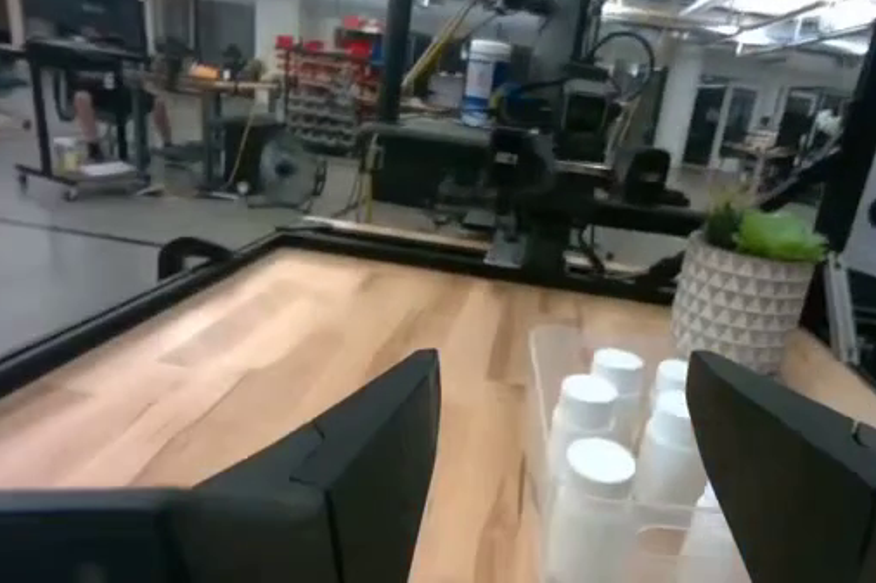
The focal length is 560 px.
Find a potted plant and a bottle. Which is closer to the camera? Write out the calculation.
Potted plant: pixel (755, 253), depth ≈ 64.1 cm
Bottle: pixel (670, 480), depth ≈ 34.7 cm
Compare the depths: 34.7 < 64.1
Closer: bottle
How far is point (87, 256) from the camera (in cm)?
274.1
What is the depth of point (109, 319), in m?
0.499
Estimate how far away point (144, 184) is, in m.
3.840
